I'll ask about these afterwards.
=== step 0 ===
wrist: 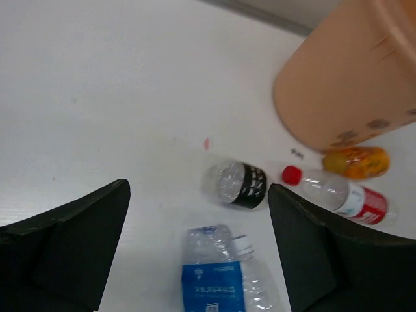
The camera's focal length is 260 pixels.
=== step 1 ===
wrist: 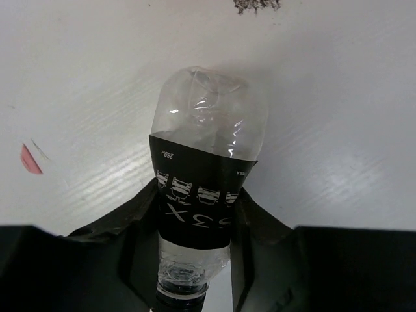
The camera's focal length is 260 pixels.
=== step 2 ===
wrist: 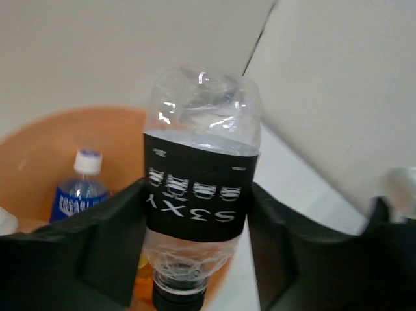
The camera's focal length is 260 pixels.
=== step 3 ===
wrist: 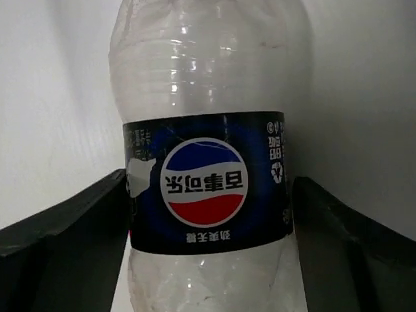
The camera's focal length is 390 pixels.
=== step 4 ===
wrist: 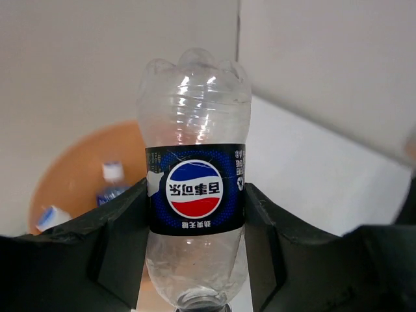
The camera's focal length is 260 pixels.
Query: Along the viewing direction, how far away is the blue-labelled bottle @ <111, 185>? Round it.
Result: 16 in
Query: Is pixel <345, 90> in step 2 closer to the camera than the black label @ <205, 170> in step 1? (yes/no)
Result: no
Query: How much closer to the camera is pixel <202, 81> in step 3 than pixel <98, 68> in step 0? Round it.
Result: 10 in
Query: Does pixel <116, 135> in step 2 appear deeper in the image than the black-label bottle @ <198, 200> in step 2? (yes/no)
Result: yes
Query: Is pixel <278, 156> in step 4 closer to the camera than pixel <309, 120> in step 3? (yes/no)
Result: no
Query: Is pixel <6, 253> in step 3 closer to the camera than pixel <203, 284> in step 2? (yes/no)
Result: yes
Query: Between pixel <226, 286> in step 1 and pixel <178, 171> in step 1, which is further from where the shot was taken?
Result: pixel <226, 286> in step 1
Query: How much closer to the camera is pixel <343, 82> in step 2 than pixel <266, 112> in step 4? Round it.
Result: 7 in
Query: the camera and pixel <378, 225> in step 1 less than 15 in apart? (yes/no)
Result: yes
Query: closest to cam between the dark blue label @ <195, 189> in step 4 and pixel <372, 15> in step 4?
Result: the dark blue label @ <195, 189> in step 4
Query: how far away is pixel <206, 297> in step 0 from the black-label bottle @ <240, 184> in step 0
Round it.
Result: 6 in
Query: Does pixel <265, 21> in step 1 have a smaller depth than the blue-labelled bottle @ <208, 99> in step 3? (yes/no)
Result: no
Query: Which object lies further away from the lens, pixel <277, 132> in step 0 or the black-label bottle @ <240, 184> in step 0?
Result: pixel <277, 132> in step 0
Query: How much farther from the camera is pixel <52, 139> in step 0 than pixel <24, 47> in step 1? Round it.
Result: 6 in
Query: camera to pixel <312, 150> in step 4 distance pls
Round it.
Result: 25 in
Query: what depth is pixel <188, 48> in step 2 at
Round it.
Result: 21 in
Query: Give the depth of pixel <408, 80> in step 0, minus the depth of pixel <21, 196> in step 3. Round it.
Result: 2 in
